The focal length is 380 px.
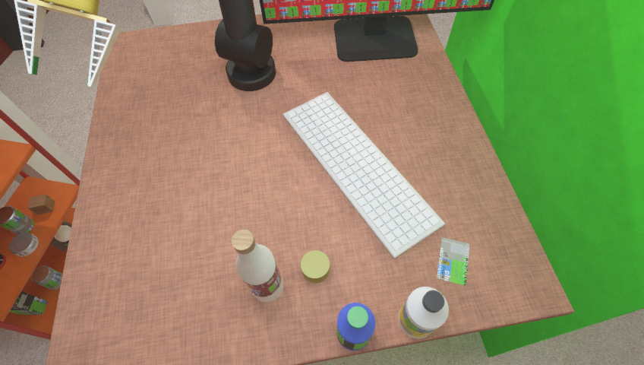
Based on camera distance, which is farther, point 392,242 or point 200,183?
point 200,183

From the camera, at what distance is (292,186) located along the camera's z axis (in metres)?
0.826

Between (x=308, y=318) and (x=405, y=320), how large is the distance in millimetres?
173

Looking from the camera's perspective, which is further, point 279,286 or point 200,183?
point 200,183

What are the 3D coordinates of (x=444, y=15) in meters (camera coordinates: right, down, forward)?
(0.806, -1.096, 2.485)

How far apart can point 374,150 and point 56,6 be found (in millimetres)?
604

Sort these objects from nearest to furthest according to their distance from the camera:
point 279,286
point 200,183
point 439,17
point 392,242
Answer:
1. point 279,286
2. point 392,242
3. point 200,183
4. point 439,17

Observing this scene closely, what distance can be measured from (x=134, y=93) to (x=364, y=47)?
621 millimetres

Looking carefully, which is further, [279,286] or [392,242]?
[392,242]

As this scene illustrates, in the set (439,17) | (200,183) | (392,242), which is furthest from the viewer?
(439,17)

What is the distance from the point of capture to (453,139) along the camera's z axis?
880 millimetres

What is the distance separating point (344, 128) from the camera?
0.888 metres

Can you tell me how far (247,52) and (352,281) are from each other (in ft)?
1.843

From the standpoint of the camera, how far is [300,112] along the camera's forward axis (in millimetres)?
911

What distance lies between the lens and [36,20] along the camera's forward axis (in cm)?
47.6

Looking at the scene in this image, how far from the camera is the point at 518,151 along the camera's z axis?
1.042m

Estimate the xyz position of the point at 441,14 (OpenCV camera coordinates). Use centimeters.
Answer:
(78.9, -111.0, 249.4)

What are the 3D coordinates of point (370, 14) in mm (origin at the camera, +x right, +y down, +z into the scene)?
(128, -440, 990)

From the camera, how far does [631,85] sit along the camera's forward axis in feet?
2.207

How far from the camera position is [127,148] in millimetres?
891

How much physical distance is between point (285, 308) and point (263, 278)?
0.136 m

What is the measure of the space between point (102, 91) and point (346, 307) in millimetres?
848

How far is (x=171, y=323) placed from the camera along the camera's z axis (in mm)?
686
